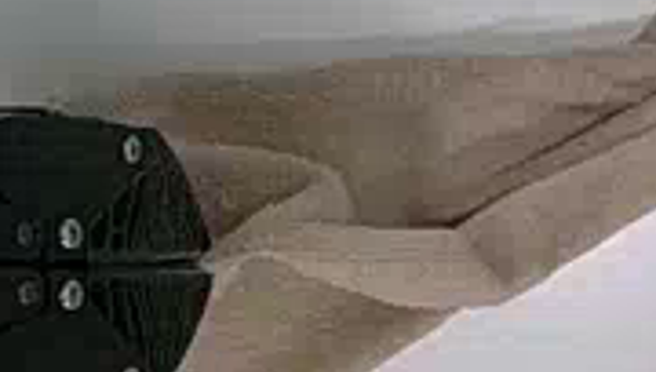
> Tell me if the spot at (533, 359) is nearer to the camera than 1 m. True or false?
true
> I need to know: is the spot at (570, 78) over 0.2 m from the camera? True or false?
true
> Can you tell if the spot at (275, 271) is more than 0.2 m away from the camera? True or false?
true
